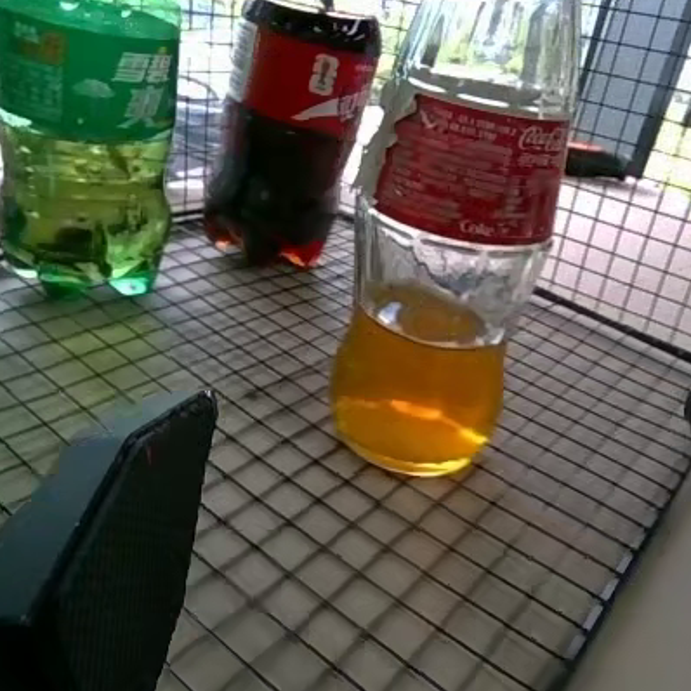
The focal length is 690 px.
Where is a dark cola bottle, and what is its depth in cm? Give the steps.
Position in the image: (309, 32)
Edges: (230, 88), (360, 120)
Apparent size = √((360 - 230)² + (120 - 88)²) = 134 px
Real size ≈ 5.8 cm
Distance = focal length · real size / apparent size = 690 · 5.8 / 134 = 29.9 cm
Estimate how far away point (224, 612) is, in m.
0.159
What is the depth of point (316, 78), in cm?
28.6
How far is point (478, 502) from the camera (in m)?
0.213
